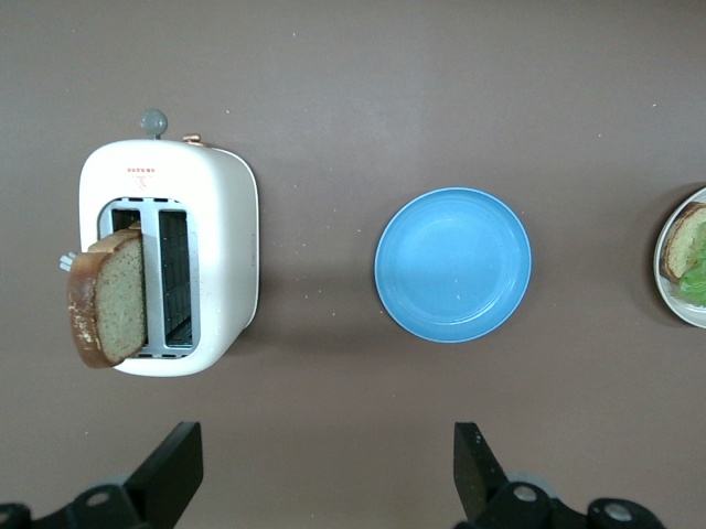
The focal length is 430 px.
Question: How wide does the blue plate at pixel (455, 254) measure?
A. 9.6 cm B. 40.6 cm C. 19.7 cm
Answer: C. 19.7 cm

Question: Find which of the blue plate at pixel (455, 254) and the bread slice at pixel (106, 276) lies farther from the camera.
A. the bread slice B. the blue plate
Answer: B. the blue plate

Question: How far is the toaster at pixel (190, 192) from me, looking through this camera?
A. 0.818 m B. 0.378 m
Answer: B. 0.378 m

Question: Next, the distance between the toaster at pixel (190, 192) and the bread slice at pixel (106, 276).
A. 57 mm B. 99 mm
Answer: B. 99 mm

